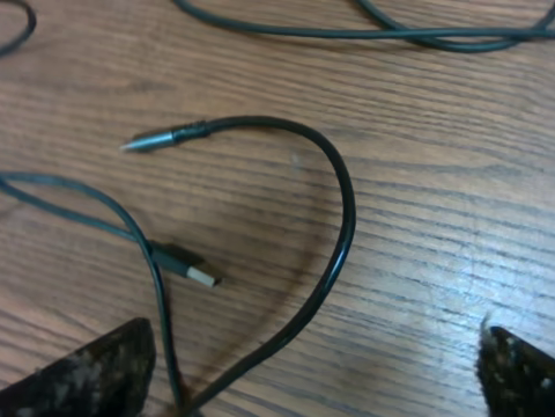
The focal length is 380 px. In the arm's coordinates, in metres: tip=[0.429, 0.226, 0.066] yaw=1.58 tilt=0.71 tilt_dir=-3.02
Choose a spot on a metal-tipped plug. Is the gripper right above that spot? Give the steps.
Metal-tipped plug: pixel (163, 138)
Where the gripper would land: (334, 327)
Gap right in the picture ≈ -0.087 m
Gap up in the picture ≈ 0.090 m
Picture right, in the arm's axes = (cos(yaw), sin(yaw)) = (cos(1.58), sin(1.58)) = (-0.009, 1.000)
Picture up, in the arm's axes = (-sin(yaw), cos(yaw)) = (-1.000, -0.009)
Move = gap right · picture right + gap up · picture up = -0.087 · (-0.009, 1.000) + 0.090 · (-1.000, -0.009) = (-0.089, -0.088) m
New position = tip + move = (0.429, 0.226) + (-0.089, -0.088) = (0.340, 0.138) m
Distance to move = √((-0.089)² + (-0.088)²) = 0.125 m
Lined up (within 0.02 m)? 0.125 ≥ 0.02, so no
